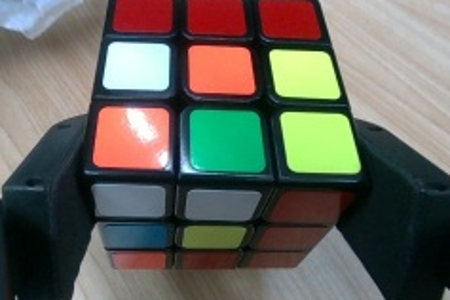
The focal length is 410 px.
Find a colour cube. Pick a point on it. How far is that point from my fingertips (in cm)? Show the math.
Where the fingertips would meet: pixel (204, 151), depth ≈ 11.2 cm
Colour cube: pixel (225, 173), depth ≈ 7.1 cm
Forward = object depth - fingertip depth = 7.1 - 11.2 = -4.1 cm
Right of the fingertips ≈ 0.0 cm
Down from the fingertips ≈ 0.1 cm
Straight-line distance = √(forward² + right² + down²) = √((-4.1)² + 0.0² + 0.1²) = 4.1 cm
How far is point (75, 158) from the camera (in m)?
0.07
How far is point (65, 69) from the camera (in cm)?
20.8
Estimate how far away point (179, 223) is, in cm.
8.5
